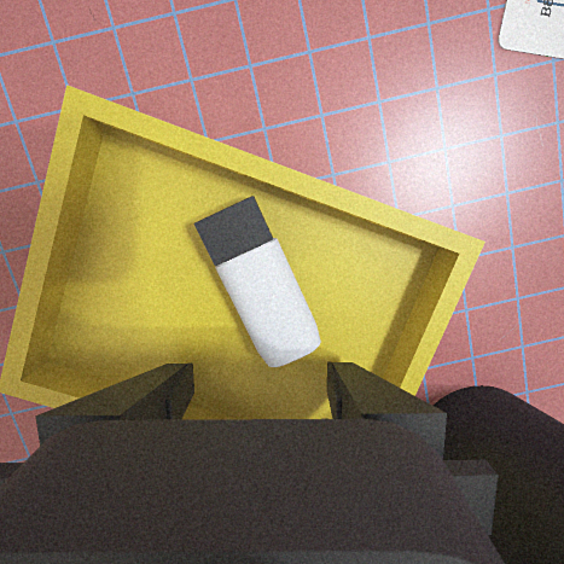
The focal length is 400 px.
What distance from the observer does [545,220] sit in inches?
5.60

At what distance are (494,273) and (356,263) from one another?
0.168ft

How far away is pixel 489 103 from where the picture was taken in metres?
0.134

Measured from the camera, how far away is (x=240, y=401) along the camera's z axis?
15.0cm

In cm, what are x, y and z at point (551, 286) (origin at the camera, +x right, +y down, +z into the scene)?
(9.9, 0.2, 14.7)

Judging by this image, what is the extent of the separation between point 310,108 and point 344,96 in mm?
12

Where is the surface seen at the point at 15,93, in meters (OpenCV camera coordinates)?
(-0.084, -0.059, 0.130)

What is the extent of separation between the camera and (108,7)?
0.126 metres

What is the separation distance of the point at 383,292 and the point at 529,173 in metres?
0.064

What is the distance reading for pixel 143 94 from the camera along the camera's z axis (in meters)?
0.131

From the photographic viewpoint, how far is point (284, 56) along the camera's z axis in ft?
0.426

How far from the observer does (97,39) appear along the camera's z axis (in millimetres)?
128

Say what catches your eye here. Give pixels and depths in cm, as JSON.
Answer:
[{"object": "cup", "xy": [547, 505], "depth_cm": 9.1}, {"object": "plug", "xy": [260, 283], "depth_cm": 12.5}, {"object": "tray", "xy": [167, 295], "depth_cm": 14.1}]

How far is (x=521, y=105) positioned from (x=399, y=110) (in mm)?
41

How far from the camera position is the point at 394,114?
134mm
